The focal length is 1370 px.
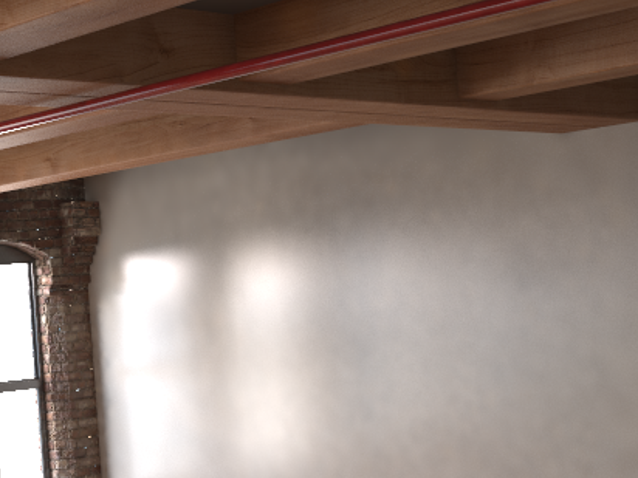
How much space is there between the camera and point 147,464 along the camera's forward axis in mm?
10608

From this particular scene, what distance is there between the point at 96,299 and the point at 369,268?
9.24ft

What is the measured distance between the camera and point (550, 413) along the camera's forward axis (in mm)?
8282

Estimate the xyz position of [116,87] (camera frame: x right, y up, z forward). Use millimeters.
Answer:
(-744, 561, 5027)

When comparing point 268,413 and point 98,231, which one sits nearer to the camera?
point 268,413

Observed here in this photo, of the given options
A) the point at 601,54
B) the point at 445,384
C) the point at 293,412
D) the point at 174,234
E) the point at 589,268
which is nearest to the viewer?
the point at 601,54

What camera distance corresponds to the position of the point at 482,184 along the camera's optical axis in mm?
8555

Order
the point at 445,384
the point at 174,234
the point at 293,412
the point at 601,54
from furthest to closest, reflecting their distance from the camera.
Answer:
the point at 174,234
the point at 293,412
the point at 445,384
the point at 601,54

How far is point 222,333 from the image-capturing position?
10.0 metres

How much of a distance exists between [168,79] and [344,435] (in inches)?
194

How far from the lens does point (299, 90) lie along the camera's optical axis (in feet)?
18.7

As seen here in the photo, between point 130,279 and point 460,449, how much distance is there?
10.6ft

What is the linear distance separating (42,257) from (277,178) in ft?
7.50

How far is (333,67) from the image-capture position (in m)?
5.29

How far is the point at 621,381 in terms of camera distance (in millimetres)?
7980

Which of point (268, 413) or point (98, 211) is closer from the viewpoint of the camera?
point (268, 413)

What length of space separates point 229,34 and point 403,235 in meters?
3.73

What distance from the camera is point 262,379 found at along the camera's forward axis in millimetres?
9784

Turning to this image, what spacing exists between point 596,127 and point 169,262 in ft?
12.0

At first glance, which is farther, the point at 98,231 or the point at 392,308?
the point at 98,231

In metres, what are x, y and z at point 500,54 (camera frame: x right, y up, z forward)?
(0.81, 0.83, 6.38)

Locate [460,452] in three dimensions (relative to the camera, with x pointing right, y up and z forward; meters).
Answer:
(0.87, -1.33, 8.69)

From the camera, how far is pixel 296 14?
522 cm
